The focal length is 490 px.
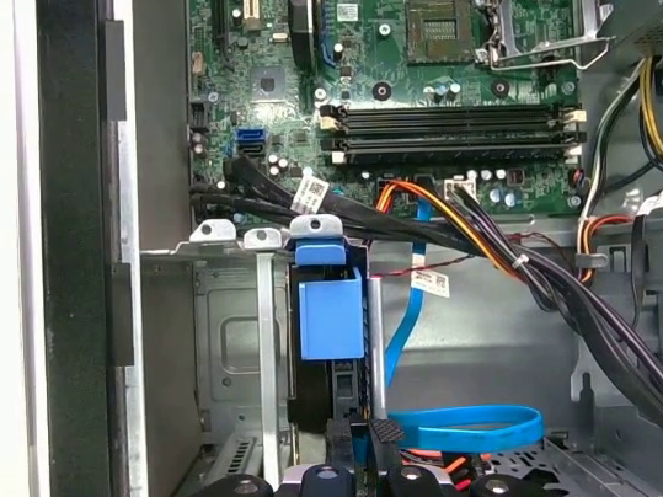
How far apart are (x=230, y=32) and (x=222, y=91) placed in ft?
0.12

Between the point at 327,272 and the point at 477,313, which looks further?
the point at 477,313

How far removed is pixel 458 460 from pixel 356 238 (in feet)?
0.39

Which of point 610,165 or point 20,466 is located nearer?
point 20,466

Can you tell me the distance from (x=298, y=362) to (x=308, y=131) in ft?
0.59

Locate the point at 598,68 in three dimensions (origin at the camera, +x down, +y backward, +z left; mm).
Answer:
(-118, -317, -174)

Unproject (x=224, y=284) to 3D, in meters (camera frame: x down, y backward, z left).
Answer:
(0.024, -0.315, 0.069)

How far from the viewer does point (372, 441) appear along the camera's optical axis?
5.71 inches

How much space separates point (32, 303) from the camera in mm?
144

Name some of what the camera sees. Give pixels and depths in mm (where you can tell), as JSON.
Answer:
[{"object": "disk", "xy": [330, 315], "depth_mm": 162}, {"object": "motherboard", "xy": [431, 64], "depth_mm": 310}, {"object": "blue flat cable", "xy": [468, 426]}]

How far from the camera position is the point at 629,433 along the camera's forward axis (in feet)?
0.91

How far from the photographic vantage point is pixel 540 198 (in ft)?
1.02

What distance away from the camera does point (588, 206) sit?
0.30 m

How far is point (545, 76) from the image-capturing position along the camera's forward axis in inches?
12.21

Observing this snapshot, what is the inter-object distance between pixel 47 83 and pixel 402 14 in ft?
0.77

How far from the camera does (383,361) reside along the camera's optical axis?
0.17 metres

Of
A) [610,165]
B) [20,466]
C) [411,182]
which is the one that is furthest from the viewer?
[610,165]

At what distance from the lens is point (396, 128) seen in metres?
0.30
